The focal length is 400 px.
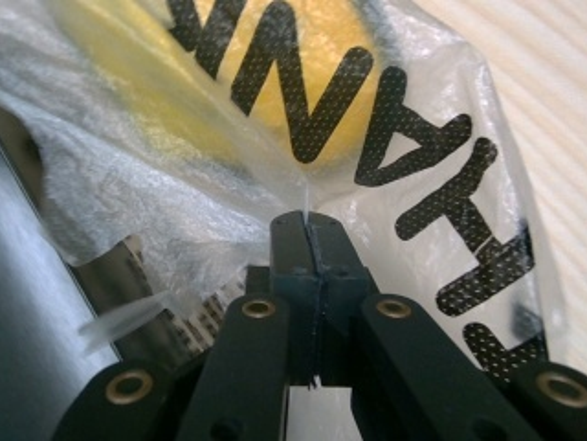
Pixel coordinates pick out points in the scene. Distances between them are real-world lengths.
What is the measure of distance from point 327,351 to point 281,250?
0.024 metres

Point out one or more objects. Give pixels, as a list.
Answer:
- bag [431,138]

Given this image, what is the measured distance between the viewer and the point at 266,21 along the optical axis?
0.531 feet

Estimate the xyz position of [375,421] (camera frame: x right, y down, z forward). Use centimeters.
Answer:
(1.4, 3.4, 6.8)

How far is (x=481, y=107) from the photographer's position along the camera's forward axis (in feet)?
0.539

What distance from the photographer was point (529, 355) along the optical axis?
139mm

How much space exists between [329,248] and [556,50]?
150mm

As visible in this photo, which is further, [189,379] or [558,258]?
[558,258]

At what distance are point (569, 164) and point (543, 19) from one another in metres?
0.064

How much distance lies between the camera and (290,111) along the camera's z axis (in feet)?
0.536

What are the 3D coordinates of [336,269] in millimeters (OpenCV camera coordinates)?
(9, 10, 82)

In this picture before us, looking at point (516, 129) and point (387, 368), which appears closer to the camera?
point (387, 368)

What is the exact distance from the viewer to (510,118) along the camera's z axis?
0.544 ft

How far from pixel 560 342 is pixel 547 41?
121 millimetres

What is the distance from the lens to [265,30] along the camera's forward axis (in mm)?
162

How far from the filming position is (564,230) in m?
0.157

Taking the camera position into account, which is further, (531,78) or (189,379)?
(531,78)

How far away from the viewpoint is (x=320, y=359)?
0.269 feet
